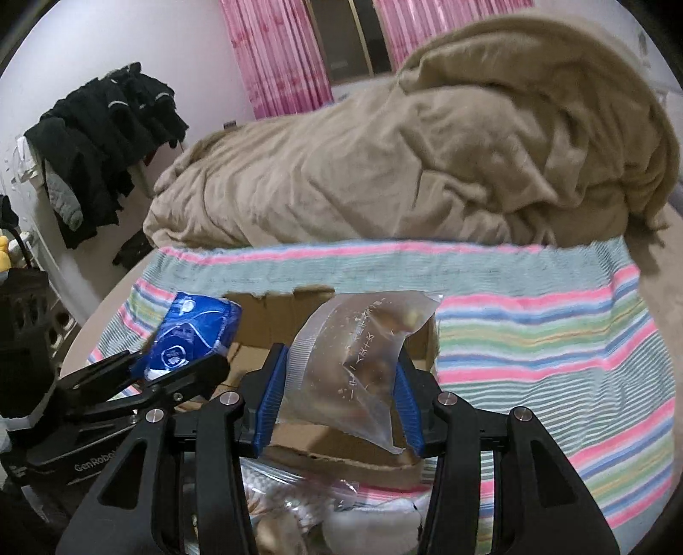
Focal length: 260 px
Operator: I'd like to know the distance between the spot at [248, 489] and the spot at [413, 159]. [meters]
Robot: 0.357 meters
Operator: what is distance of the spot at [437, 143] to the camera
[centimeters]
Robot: 27.9 centimeters
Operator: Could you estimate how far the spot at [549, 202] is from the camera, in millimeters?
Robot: 249 millimeters
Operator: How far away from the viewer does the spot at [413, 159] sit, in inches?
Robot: 11.4 inches
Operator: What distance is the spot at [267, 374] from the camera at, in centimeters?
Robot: 9.2 centimeters
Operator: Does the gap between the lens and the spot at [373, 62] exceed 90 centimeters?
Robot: Yes
